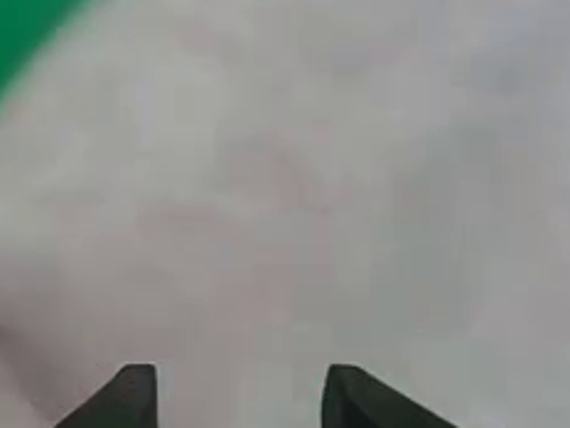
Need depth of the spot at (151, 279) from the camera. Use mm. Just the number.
174
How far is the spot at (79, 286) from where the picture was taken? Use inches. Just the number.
7
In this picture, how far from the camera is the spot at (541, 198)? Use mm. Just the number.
174
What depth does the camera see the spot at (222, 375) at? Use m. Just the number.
0.18
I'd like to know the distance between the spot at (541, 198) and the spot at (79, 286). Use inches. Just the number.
4
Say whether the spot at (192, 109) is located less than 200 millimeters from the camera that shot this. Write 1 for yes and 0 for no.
1
